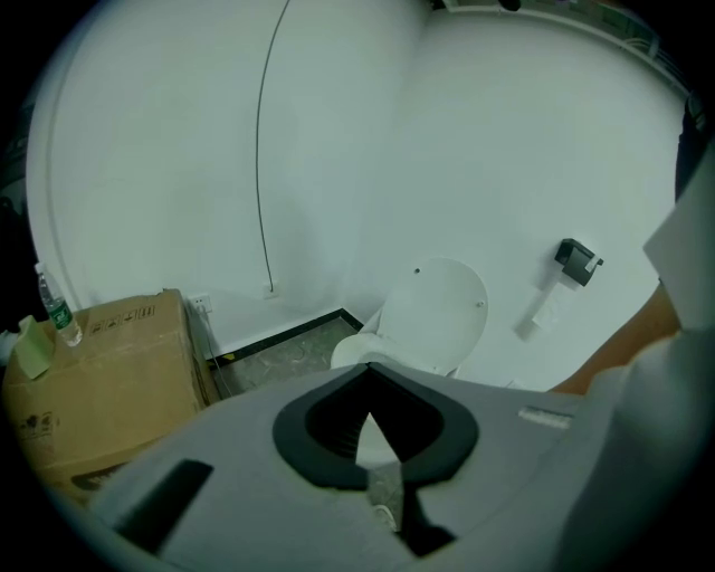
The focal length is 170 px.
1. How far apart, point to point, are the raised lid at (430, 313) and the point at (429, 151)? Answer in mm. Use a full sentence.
The segment joining the raised lid at (430, 313) and the point at (429, 151) has a length of 793 mm.
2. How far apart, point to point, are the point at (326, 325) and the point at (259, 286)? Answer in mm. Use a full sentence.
The segment joining the point at (326, 325) and the point at (259, 286) has a length of 630 mm.
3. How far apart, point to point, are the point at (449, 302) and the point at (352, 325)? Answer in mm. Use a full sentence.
The segment joining the point at (449, 302) and the point at (352, 325) has a length of 887 mm.
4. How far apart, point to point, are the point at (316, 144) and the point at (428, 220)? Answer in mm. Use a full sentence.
The segment joining the point at (316, 144) and the point at (428, 220) has a length of 623 mm.
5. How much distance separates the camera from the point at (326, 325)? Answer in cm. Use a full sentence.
From where the picture was taken, the point at (326, 325) is about 123.5 cm away.
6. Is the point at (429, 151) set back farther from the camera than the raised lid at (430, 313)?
Yes.
